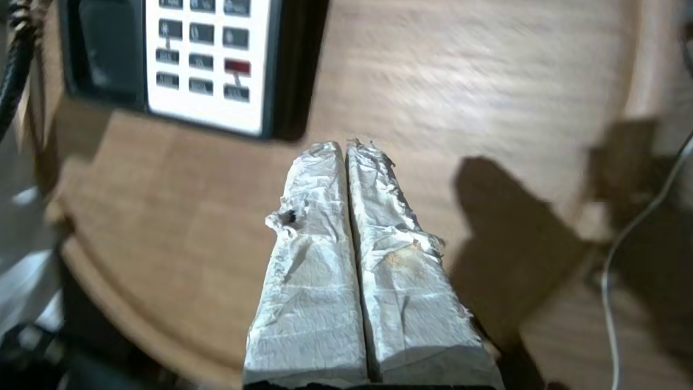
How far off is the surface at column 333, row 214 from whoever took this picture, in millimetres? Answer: Roughly 90 millimetres from the viewpoint.
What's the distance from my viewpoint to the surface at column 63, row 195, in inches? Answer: Somewhere near 12.8 inches.
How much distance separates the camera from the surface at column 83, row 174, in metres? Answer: I'd say 0.314 metres.
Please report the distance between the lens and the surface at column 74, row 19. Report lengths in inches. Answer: Close to 10.3 inches.
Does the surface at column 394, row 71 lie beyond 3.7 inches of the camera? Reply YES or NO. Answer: YES
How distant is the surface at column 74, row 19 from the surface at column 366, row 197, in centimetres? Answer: Close to 25.3 centimetres.
